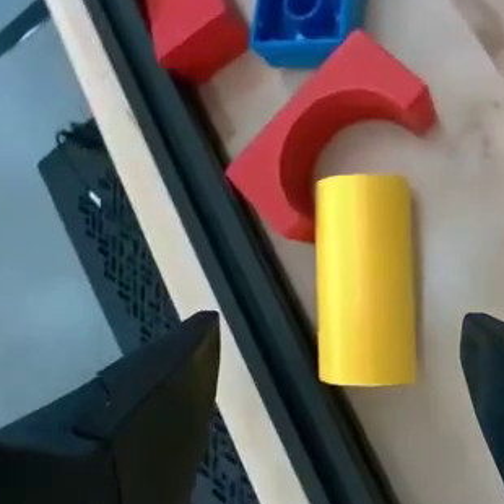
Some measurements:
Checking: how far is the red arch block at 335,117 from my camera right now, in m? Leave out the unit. 0.171
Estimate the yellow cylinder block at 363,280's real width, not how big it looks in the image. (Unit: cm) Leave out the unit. 3.0
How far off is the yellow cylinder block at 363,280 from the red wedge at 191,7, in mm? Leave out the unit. 114
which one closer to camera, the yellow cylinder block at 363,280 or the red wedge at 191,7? yellow cylinder block
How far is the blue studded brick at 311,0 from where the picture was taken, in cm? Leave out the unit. 17.4
